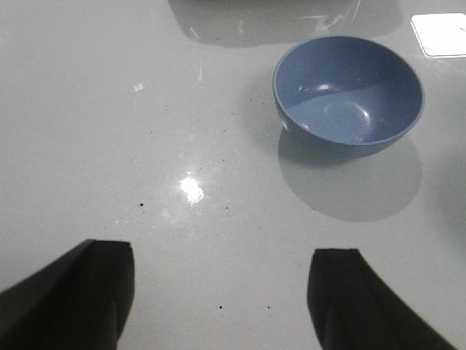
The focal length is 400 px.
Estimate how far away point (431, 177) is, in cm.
38.1
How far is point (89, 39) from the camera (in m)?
0.48
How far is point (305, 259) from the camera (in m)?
0.34
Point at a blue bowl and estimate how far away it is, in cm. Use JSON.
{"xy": [347, 95], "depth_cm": 42.3}
